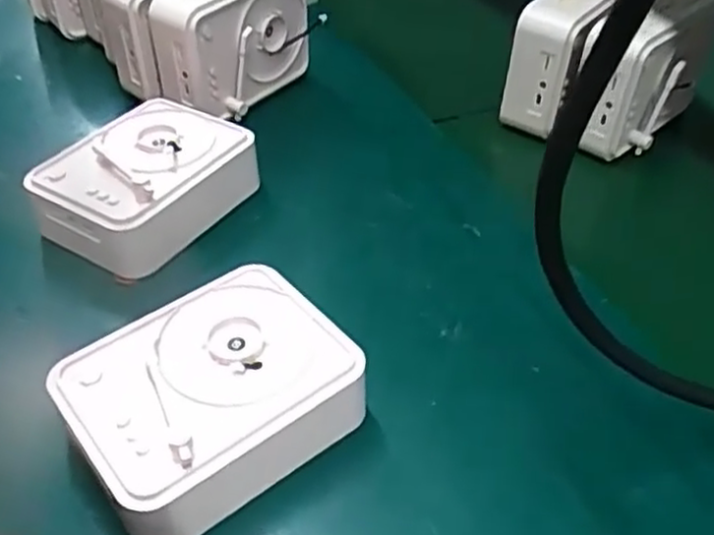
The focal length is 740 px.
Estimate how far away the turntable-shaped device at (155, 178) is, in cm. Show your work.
Opposite edges: (58, 245), (248, 129)
True span ≈ 14.6 cm
Span in the image = √((248 - 58)² + (245 - 129)²) = 223 px
Depth = focal length · true span / span in the image = 740 · 14.6 / 223 = 48.4 cm
